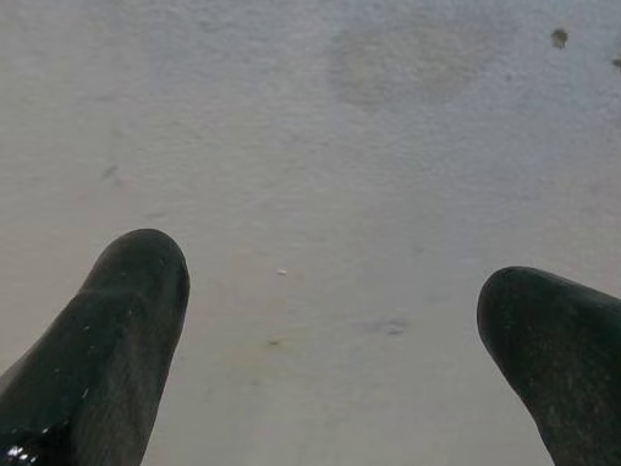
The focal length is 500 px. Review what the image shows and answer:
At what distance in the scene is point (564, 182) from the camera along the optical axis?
0.875ft

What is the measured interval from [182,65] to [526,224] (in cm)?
20.0

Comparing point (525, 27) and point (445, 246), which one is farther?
point (445, 246)

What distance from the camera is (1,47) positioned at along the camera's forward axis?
0.686 ft

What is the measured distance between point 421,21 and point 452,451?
33.1 centimetres

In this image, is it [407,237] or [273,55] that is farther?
[407,237]

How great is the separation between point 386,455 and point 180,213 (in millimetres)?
267

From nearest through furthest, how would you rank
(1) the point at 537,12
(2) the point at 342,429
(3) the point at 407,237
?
(1) the point at 537,12 < (3) the point at 407,237 < (2) the point at 342,429

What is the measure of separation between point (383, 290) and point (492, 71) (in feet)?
0.44

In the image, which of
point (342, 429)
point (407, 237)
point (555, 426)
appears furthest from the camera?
point (342, 429)

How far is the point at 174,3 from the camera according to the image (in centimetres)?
20.5

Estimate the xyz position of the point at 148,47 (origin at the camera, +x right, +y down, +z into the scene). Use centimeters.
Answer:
(-6.9, -8.0, 21.3)

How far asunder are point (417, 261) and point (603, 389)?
0.725 feet

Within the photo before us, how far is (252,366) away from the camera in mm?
325

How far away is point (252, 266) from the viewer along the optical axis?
0.919ft

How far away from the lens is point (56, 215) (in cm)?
25.4

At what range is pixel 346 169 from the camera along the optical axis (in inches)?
9.95

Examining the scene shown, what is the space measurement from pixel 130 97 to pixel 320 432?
0.27 meters

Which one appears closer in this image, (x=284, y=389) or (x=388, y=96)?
(x=388, y=96)

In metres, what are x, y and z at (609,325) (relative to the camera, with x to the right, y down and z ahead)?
(0.043, 0.013, 0.071)

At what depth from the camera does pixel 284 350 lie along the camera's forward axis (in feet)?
1.05

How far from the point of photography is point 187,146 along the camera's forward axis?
239 mm

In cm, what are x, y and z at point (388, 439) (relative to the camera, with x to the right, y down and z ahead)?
(6.0, 16.1, 38.2)
